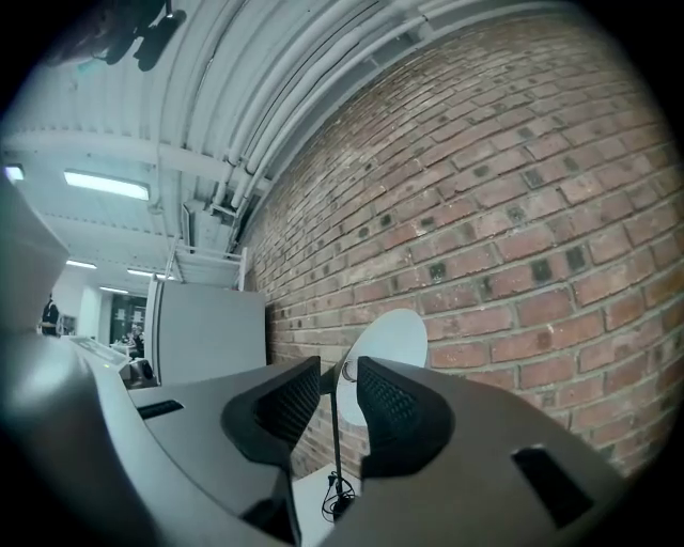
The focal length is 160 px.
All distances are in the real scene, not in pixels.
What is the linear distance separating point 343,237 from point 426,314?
0.350 meters

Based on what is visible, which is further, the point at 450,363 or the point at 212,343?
the point at 212,343

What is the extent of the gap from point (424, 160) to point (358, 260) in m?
0.341

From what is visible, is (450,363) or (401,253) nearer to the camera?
(450,363)

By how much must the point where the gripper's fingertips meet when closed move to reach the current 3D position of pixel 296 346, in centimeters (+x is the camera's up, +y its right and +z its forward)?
(-25.2, -18.1, 53.5)

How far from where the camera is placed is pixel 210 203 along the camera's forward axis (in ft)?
5.048

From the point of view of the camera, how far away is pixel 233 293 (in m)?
0.678

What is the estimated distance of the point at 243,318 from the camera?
679 mm

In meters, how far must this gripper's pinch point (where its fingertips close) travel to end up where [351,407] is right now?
0.097

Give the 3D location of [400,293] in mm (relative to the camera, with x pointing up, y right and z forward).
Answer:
(-44, 142, 372)

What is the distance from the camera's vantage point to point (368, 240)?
1.517ft

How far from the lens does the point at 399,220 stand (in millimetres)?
398

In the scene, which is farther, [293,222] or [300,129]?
[300,129]

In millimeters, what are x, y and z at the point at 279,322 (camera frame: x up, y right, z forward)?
(-241, -313, 779)

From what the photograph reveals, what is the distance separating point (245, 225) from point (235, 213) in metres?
0.472

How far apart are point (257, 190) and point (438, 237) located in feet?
5.604

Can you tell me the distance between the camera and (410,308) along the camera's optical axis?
0.347 m

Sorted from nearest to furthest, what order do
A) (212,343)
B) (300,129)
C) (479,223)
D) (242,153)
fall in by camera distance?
(479,223) → (212,343) → (242,153) → (300,129)

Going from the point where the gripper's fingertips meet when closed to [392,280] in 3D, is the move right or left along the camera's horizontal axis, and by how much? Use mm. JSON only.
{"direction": "right", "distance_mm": 136}

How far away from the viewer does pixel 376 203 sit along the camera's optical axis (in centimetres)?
45.8

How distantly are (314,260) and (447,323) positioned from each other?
1.633ft

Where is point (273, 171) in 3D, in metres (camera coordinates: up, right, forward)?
(1.044, -0.682, 1.400)

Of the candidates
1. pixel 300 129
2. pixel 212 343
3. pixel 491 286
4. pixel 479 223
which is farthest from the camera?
pixel 300 129

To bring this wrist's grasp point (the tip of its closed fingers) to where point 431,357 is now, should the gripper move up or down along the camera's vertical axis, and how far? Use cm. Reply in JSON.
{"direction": "down", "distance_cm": 12.1}

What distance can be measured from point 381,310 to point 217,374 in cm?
71.6

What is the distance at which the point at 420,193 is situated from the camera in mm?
362

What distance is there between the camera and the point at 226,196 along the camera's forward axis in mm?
1308
